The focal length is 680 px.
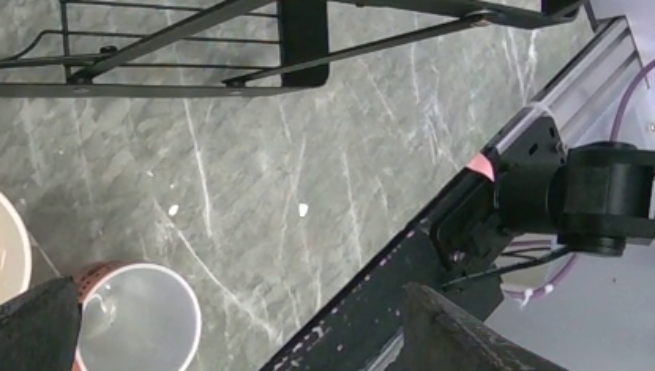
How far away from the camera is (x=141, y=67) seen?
0.42 meters

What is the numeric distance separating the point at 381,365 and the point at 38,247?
293mm

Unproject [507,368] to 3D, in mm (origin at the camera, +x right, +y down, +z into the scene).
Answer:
(25, 25, 95)

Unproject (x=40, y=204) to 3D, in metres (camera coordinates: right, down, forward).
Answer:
(-0.169, 0.011, 0.385)

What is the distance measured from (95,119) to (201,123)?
0.07 metres

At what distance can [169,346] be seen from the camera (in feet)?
1.18

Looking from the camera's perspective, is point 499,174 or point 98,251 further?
point 499,174

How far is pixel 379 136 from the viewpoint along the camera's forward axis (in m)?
0.56

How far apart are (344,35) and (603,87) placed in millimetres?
368

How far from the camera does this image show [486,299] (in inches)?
25.27

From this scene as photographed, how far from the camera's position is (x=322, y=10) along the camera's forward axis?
43.7cm

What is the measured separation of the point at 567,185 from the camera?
1.875 ft

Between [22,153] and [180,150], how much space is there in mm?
102

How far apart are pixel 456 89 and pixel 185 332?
362 millimetres

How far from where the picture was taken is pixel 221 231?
1.523ft

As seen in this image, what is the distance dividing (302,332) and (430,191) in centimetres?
17.2

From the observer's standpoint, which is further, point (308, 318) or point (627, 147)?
point (627, 147)

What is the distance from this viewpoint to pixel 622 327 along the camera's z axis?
2.611 ft

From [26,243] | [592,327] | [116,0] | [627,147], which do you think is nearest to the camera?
[26,243]

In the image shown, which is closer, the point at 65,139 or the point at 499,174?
the point at 65,139

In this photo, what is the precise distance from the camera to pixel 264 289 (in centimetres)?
48.7

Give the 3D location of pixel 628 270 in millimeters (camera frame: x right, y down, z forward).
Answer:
(340, 98, 801)

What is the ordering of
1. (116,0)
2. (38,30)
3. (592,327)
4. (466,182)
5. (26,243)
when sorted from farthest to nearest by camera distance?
(592,327), (466,182), (116,0), (38,30), (26,243)
